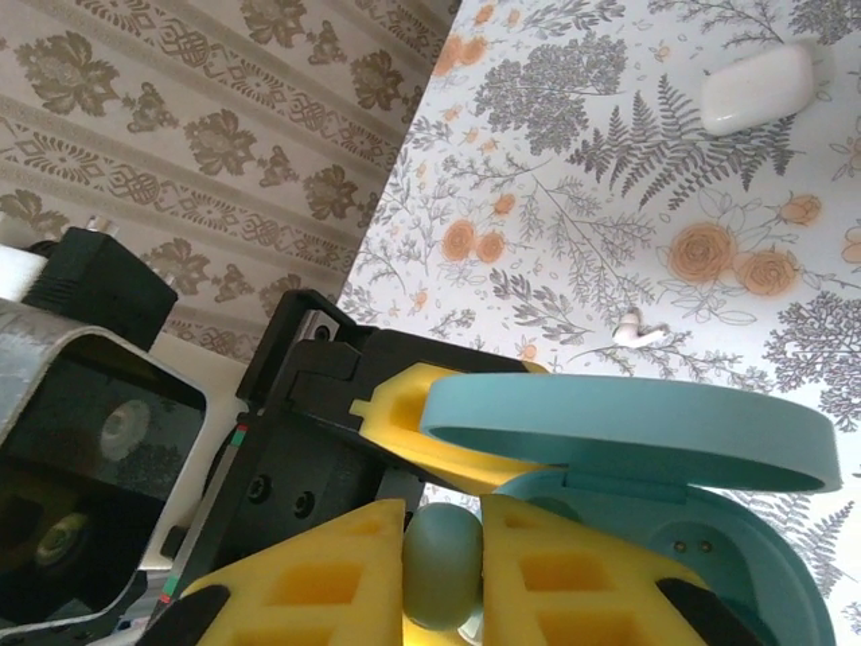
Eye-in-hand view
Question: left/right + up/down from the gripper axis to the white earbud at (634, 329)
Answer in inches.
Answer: right by 5.3 in / down by 3.2 in

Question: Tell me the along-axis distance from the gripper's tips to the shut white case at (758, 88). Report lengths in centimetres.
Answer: 27.0 cm

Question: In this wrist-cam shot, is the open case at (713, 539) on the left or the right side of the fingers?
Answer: right

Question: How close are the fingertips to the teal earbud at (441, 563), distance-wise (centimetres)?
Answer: 1.6 cm

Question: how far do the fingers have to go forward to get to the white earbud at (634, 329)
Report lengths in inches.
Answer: 9.7 in

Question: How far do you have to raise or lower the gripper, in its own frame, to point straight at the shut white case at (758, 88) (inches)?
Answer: up by 2.7 in

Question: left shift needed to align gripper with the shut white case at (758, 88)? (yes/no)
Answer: no

